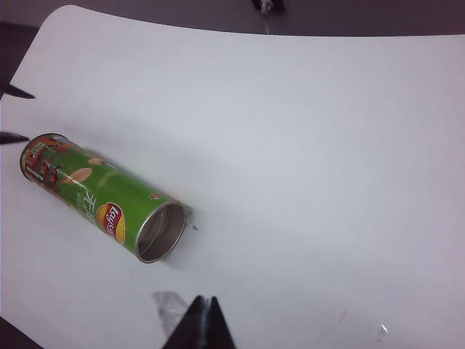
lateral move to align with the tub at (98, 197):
Left: 13.4 cm
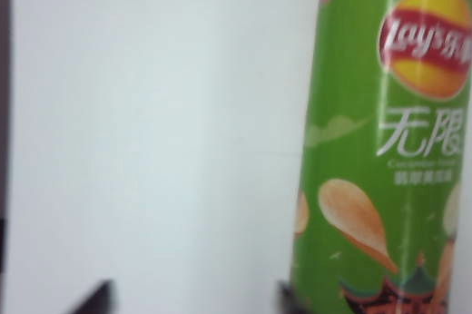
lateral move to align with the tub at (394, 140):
Right: 6.2 cm
